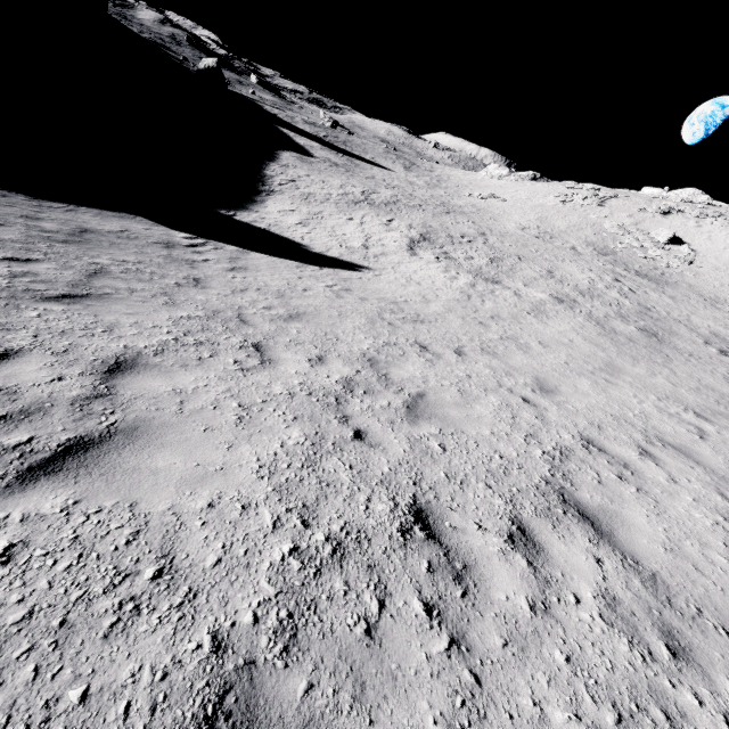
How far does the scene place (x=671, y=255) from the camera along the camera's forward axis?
34562 millimetres

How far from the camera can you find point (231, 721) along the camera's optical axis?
1.78 meters

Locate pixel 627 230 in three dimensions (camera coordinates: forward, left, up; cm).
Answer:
(3959, -2852, 1454)

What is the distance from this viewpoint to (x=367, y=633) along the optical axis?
7.74 ft

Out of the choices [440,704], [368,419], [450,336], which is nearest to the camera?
[440,704]

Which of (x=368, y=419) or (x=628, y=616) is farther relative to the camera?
(x=368, y=419)

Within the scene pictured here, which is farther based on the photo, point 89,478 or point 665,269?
point 665,269

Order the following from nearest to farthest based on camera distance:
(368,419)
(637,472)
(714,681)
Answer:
(714,681)
(368,419)
(637,472)

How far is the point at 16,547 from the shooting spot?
2.21 m

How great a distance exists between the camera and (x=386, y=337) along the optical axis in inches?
350

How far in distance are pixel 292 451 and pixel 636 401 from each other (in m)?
8.72

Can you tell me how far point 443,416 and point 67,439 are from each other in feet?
15.0

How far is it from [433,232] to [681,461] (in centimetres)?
2312

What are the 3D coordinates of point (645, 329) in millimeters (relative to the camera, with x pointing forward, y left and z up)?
(15875, -12229, 1513)

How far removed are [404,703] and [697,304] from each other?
31.8 m

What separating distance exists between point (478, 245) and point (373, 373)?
22352 mm

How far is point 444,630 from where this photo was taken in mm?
2537

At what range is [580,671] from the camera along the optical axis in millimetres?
2549

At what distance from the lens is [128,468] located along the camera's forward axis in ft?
9.92

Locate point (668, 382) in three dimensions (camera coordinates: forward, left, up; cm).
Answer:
(1074, -895, -52)

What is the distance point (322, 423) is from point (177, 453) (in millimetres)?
1741

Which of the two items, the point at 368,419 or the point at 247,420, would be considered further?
the point at 368,419

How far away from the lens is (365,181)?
129 feet
